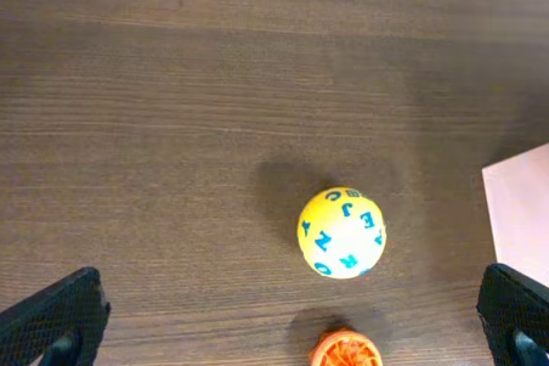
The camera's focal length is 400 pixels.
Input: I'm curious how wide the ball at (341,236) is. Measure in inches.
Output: The ball at (341,236) measures 2.4 inches across.
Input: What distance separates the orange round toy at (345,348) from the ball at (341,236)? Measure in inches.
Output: The estimated distance from the ball at (341,236) to the orange round toy at (345,348) is 3.5 inches.
